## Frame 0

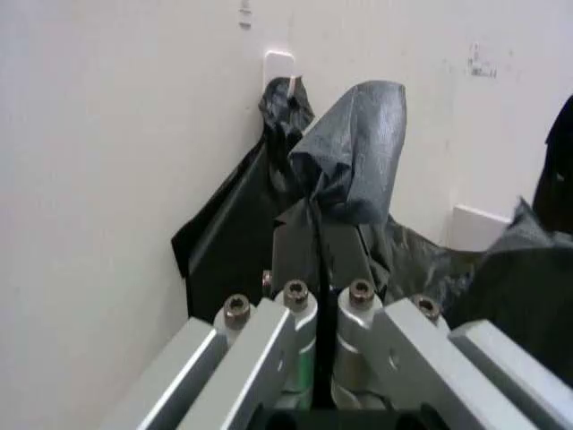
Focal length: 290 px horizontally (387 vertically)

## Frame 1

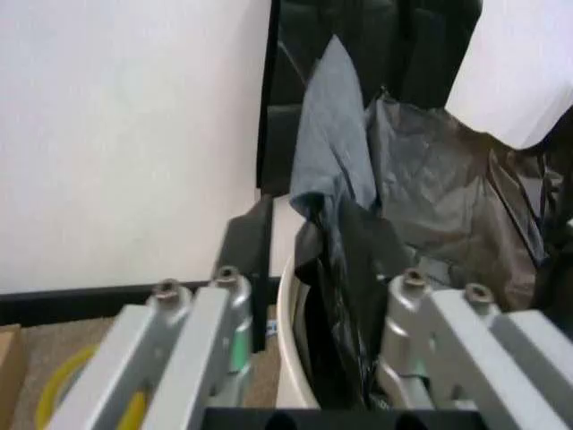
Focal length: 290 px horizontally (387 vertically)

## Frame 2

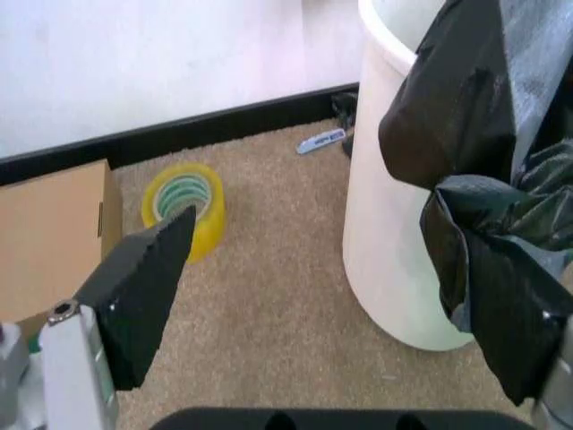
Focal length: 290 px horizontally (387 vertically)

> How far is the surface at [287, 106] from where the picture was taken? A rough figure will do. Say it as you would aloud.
Fifty-seven centimetres
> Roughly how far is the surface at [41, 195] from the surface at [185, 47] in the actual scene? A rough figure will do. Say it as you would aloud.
Twenty-six centimetres
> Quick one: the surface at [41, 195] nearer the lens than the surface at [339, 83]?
Yep
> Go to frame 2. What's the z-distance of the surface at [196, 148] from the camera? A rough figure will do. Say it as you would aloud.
Fifty-six centimetres
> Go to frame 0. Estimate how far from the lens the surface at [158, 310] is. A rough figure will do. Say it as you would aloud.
Thirty-six centimetres
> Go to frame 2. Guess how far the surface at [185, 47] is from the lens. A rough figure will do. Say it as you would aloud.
Forty-five centimetres
